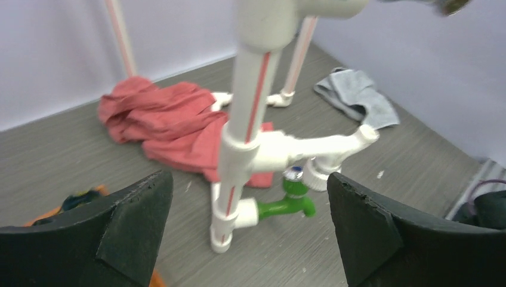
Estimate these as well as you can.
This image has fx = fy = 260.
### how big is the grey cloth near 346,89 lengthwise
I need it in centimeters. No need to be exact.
22 cm

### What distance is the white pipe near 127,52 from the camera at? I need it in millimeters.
512 mm

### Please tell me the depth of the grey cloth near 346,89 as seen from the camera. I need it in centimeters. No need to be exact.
73 cm

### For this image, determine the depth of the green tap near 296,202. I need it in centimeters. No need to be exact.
35 cm

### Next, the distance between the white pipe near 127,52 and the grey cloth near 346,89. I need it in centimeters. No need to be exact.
56 cm

